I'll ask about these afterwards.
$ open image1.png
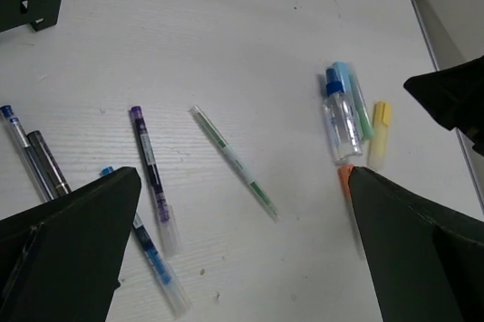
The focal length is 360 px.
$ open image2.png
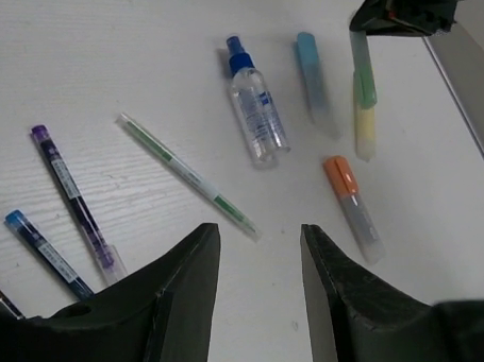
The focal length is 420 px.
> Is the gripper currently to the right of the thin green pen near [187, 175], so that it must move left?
Yes
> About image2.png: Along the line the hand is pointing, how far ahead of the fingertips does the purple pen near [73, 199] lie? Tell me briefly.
Estimated 3.6 inches.
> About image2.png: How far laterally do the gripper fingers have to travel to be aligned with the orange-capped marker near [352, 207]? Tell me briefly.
Maybe 3.4 inches right.
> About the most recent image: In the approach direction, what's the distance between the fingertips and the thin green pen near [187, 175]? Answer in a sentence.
The thin green pen near [187, 175] is 5.6 inches ahead.
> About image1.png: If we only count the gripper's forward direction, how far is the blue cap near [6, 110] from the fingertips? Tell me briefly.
4.2 inches or so.
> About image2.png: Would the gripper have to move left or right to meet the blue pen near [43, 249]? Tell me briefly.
Hmm, left.
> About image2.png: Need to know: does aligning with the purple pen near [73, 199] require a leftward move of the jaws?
Yes
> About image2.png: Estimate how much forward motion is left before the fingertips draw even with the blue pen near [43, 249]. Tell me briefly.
Close to 2.1 inches.
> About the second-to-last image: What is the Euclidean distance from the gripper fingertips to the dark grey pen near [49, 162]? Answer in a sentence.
That's about 8.1 inches.
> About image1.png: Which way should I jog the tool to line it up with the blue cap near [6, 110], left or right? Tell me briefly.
Confirmed: left.
